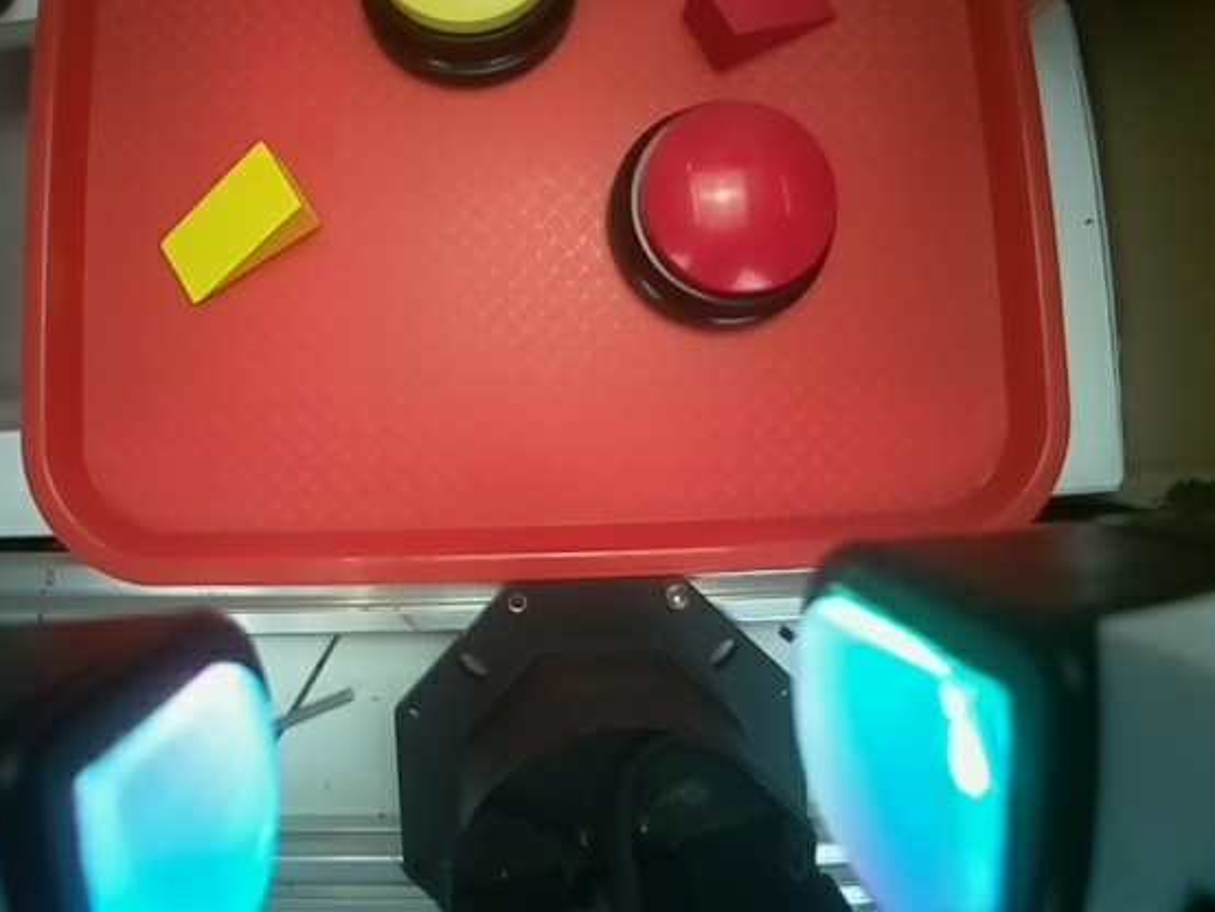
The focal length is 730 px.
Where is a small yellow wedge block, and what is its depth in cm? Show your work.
Location: (240, 222)
Edges: (209, 191), (258, 264)
Span in the image = √((258 − 209)² + (264 − 191)²) = 88 px
Actual span ≈ 3.3 cm
Depth = focal length × actual span ÷ span in the image = 730 × 3.3 ÷ 88 = 27.4 cm
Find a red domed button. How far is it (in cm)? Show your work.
Location: (729, 207)
Edges: (632, 203), (836, 203)
Span in the image = 836 − 632 = 204 px
Actual span ≈ 7.4 cm
Depth = focal length × actual span ÷ span in the image = 730 × 7.4 ÷ 204 = 26.5 cm
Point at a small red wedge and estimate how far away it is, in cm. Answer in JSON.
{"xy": [757, 9], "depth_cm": 28.0}
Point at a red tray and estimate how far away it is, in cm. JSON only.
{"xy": [536, 476], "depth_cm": 28.4}
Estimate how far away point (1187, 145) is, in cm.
27.0
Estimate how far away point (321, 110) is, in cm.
29.1
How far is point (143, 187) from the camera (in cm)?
28.8
